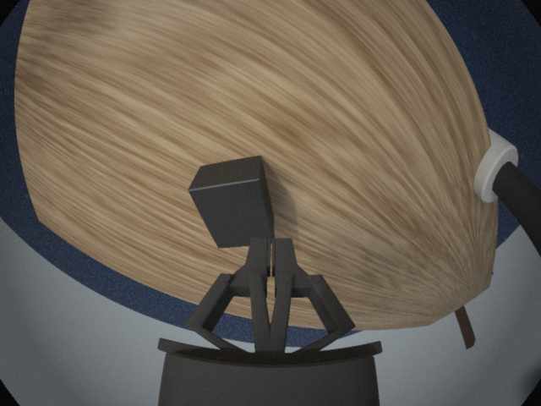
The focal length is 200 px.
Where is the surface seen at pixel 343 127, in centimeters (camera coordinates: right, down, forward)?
(5.4, -5.6, 13.4)

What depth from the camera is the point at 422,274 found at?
303mm

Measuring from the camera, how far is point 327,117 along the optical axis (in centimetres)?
13.0

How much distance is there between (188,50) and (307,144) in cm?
10.9

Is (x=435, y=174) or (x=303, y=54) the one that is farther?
(x=435, y=174)

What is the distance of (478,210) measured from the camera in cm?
19.2

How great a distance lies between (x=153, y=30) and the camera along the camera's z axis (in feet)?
0.27

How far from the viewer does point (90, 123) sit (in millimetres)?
120

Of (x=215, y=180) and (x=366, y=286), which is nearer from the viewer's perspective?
(x=215, y=180)

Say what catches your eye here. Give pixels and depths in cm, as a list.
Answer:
- box (234, 201): 13.5 cm

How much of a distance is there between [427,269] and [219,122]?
419 mm

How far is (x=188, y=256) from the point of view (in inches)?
9.40

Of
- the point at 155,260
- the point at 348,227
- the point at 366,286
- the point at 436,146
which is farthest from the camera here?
the point at 366,286

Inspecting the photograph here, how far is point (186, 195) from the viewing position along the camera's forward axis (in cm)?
17.5

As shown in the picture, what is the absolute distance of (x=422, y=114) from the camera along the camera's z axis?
12.0cm

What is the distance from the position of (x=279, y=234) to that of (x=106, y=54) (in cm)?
23.4

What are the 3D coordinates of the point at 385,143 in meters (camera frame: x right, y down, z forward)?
(0.093, -0.049, 0.140)

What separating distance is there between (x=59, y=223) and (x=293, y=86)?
1.349 feet
